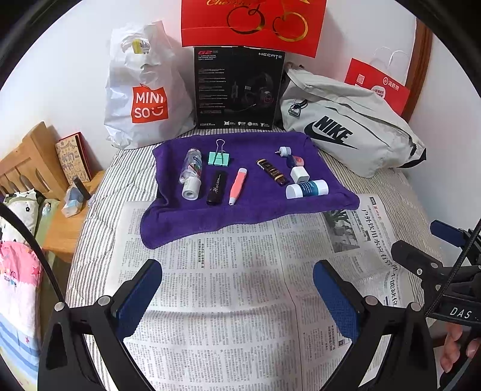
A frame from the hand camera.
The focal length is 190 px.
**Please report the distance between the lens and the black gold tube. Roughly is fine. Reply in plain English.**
From the lens, the black gold tube is about 355mm away.

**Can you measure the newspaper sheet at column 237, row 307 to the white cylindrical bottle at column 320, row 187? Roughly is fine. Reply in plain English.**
In the real scene, the newspaper sheet at column 237, row 307 and the white cylindrical bottle at column 320, row 187 are separated by 241mm, point to point.

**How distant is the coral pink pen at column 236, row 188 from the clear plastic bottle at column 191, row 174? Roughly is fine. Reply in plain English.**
From the clear plastic bottle at column 191, row 174 to the coral pink pen at column 236, row 188 it is 84mm.

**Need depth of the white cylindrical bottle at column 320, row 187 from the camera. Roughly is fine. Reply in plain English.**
The scene depth at the white cylindrical bottle at column 320, row 187 is 306mm.

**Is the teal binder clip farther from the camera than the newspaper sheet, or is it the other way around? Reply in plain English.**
Comparing how far the teal binder clip and the newspaper sheet are from the camera, the farther is the teal binder clip.

